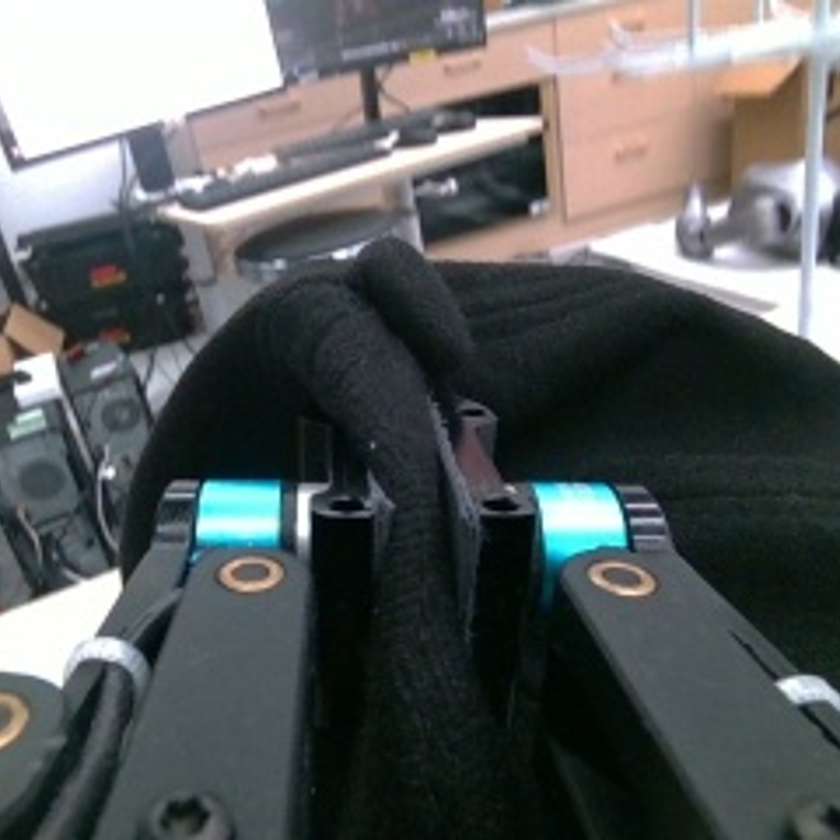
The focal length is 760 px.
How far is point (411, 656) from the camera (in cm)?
8.1
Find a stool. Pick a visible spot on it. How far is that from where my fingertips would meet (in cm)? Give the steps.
Where the fingertips would meet: pixel (383, 470), depth: about 11.4 cm
Stool: pixel (316, 239), depth: about 135.5 cm
Ahead = object depth - fingertip depth = 135.5 - 11.4 = 124.1 cm
Right of the fingertips: about -1.4 cm
Down from the fingertips: about -32.9 cm
Straight-line distance = sqrt(ahead^2 + right^2 + down^2) = sqrt(124.1^2 + (-1.4)^2 + (-32.9)^2) = 128.4 cm
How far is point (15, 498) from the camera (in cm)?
140.3
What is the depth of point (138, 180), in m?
1.693
